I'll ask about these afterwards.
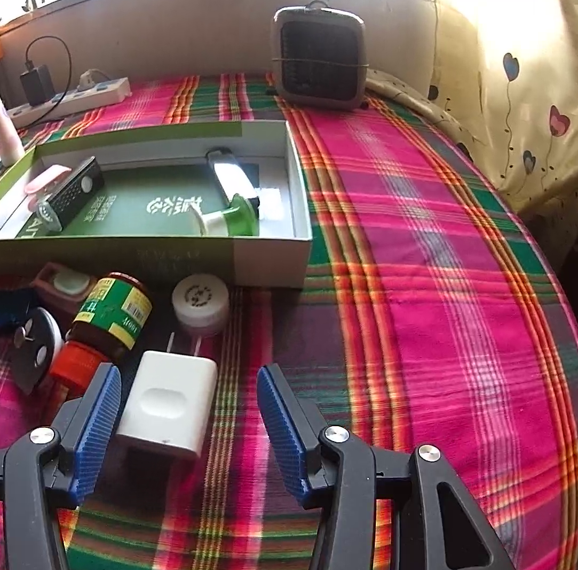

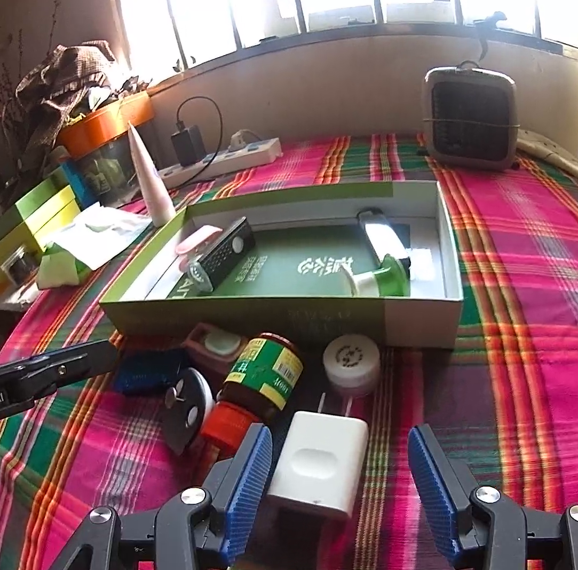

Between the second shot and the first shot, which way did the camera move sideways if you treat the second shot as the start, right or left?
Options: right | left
right
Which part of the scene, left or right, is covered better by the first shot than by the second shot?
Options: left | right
right
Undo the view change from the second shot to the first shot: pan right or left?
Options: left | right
left
